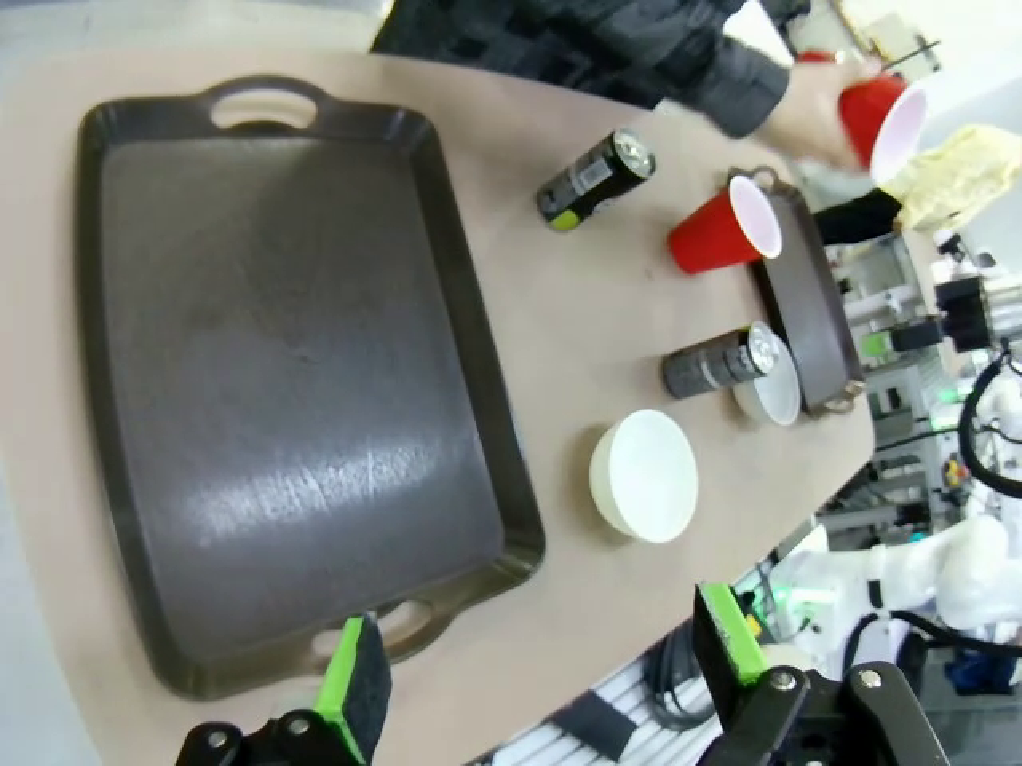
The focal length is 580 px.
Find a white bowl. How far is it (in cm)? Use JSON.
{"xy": [644, 477], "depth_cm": 50.1}
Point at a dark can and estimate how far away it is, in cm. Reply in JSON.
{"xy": [618, 163], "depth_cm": 45.6}
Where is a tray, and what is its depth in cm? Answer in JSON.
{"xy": [313, 463], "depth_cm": 36.9}
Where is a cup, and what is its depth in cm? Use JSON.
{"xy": [736, 230], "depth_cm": 58.8}
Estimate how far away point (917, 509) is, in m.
2.108
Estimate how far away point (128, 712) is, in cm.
25.6
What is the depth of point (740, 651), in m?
0.100
